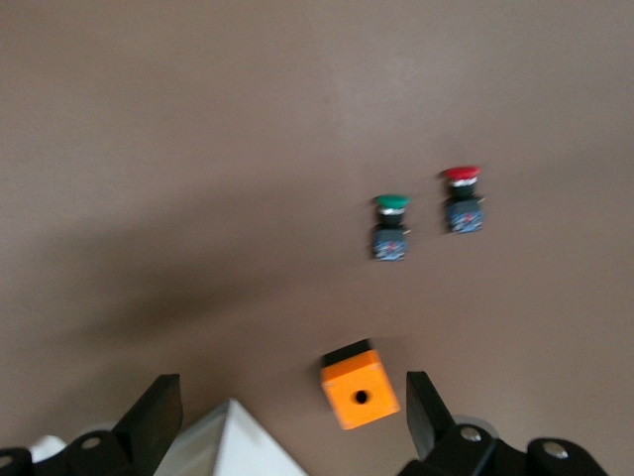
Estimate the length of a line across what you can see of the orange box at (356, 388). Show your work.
True span ≈ 9.7 cm
Opposite edges: (341, 349), (370, 421)
Span in the image = sqrt((370 - 341)^2 + (421 - 349)^2) = 78 px
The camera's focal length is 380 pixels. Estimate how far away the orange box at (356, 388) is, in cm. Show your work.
Distance from the camera = focal length * true span / span in the image = 380 * 9.7 / 78 = 47.3 cm
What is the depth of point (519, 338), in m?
0.544
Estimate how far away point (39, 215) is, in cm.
47.2
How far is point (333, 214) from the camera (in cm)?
48.8
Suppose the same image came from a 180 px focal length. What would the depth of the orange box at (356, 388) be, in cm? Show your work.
Distance from the camera = focal length * true span / span in the image = 180 * 9.7 / 78 = 22.4 cm
